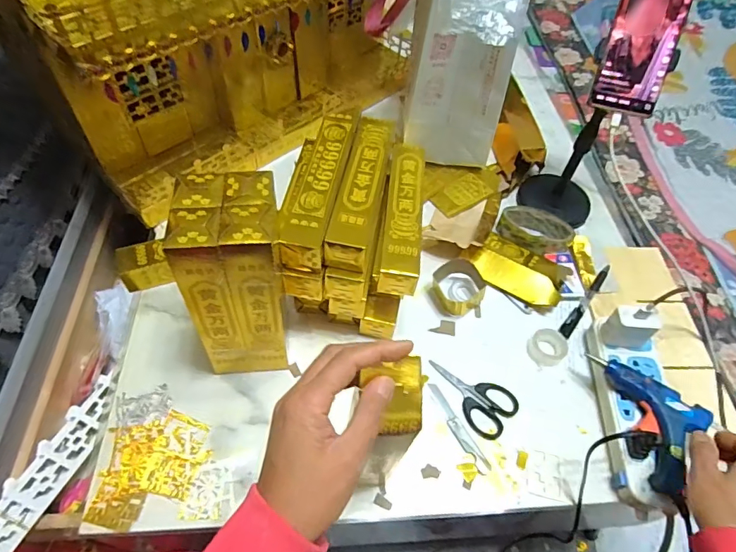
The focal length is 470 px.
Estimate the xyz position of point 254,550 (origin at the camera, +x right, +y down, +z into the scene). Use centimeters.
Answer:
(-6.4, 15.5, 26.5)

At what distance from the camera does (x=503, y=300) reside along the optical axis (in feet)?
2.04

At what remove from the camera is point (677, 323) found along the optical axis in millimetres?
596

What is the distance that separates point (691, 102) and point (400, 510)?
1541mm

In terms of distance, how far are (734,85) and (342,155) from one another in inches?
60.76

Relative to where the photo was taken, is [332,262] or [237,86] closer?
[332,262]

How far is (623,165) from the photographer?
126.2 cm

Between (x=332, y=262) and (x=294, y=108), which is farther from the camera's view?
(x=294, y=108)

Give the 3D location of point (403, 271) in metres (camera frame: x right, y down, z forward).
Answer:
(0.038, -0.005, 0.497)

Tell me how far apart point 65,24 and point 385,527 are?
82.0cm

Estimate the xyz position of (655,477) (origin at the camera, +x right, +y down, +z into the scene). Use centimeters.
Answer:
(28.6, 20.0, 47.2)

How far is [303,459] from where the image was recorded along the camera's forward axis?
278 millimetres

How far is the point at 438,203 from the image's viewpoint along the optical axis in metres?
0.73

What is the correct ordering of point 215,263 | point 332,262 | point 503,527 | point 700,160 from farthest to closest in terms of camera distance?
point 700,160, point 503,527, point 332,262, point 215,263

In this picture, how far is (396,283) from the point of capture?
0.51m

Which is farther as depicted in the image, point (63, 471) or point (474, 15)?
point (63, 471)

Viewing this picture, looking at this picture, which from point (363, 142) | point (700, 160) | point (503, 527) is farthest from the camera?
point (700, 160)

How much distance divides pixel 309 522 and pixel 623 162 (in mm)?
1313

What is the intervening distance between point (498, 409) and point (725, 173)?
3.637 feet

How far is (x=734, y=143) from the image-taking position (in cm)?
130.6

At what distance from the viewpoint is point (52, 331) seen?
67.0cm

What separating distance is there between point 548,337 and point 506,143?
1.157ft

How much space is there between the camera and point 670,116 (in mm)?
1376
